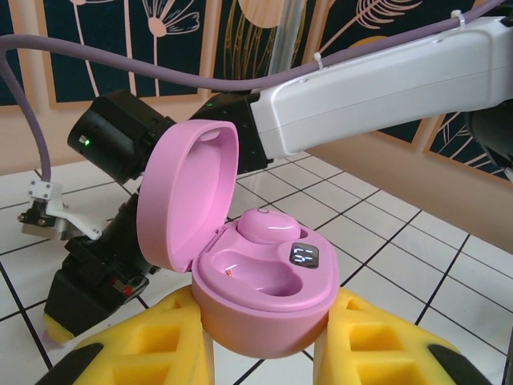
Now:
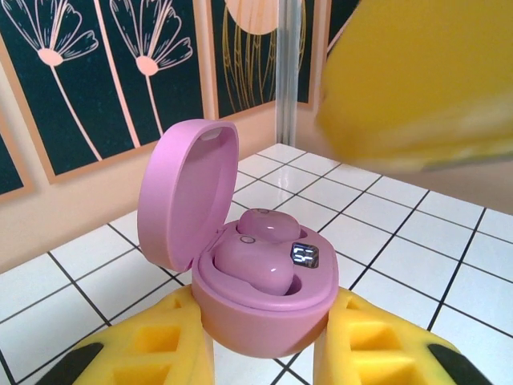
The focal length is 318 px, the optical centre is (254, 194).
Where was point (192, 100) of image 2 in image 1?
[191, 69]
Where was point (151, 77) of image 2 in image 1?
[158, 38]
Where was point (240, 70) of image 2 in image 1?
[238, 54]
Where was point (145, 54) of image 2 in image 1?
[157, 17]
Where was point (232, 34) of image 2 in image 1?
[237, 20]
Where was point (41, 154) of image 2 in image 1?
[48, 79]
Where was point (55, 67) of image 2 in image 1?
[78, 6]
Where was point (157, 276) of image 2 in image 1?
hidden
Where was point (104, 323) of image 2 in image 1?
hidden
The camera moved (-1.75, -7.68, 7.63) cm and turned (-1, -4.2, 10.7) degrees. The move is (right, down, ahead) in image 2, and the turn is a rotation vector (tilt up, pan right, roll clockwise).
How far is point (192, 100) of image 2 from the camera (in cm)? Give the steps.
In image 1: (191, 69)
Lens distortion: small
With the camera's turn undone = (191, 69) rotated by (1, 4.2, -10.7) degrees = (192, 76)
Parallax in y = 76 - 100 = -24 px
Pixels from centre = 76 - 194 = -118 px
Depth = (focal length * move down - pixels from centre * move ahead) / parallax = (318 * (-7.68) - (-118) * 7.63) / (-24) = (-2442.24 - (-900.34)) / (-24) = -1541.9 / (-24) = 64.2 cm
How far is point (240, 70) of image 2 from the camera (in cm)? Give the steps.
In image 1: (238, 54)
Lens distortion: small
With the camera's turn undone = (238, 54) rotated by (1, 4.2, -10.7) degrees = (235, 51)
Parallax in y = 51 - 70 = -19 px
Pixels from centre = 51 - 194 = -143 px
Depth = (focal length * move down - pixels from centre * move ahead) / parallax = (318 * (-7.68) - (-143) * 7.63) / (-19) = (-2442.24 - (-1091.09)) / (-19) = -1351.15 / (-19) = 71.1 cm
